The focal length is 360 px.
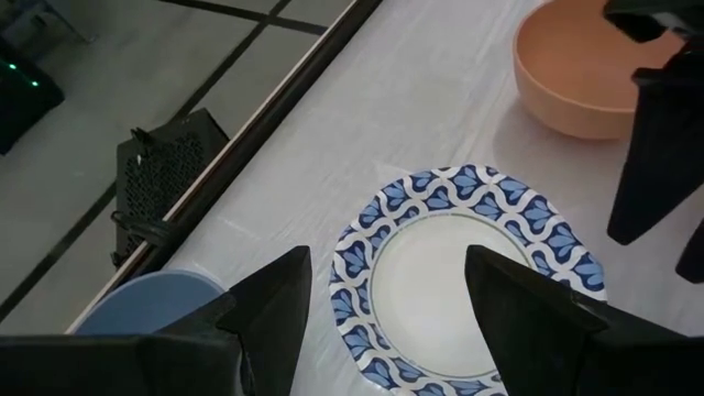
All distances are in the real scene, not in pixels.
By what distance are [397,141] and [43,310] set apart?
1670mm

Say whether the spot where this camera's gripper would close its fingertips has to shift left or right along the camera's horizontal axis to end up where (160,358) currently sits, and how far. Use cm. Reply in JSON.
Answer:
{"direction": "left", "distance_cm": 3.2}

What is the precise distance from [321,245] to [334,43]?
11.01 inches

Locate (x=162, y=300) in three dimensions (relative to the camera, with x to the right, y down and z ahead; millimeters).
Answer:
(-153, 79, 281)

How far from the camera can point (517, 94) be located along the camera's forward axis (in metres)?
0.38

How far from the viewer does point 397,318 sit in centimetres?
29.4

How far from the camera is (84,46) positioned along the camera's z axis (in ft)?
7.41

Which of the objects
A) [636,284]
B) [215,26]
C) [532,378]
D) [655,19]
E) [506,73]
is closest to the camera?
[532,378]

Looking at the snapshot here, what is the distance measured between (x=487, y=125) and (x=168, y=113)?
1.81 m

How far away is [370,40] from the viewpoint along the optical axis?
473 mm

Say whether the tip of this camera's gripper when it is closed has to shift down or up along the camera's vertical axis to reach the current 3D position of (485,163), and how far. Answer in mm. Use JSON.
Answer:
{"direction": "up", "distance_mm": 57}

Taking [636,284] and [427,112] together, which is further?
[427,112]

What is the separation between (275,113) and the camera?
1.392 ft

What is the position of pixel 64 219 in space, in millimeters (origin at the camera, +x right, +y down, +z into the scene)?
(-1305, 79, 1580)

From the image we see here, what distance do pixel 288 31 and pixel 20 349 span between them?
2.10 m

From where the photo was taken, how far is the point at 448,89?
404 mm

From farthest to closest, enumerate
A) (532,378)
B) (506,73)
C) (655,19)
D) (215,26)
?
(215,26), (506,73), (655,19), (532,378)

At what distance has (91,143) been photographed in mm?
1792

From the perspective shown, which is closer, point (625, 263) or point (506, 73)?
point (625, 263)

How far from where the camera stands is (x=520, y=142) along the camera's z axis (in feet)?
1.16

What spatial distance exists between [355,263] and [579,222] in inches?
7.63

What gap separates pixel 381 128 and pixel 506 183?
6.23 inches

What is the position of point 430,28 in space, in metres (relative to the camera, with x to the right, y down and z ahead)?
(0.098, -0.226, 0.461)

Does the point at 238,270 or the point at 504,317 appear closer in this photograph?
the point at 504,317

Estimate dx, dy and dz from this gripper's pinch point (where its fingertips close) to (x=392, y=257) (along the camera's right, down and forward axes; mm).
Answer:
(23, 31, 212)

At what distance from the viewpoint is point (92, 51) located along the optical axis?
87.23 inches

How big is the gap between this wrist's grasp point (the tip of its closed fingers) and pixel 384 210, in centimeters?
19.7
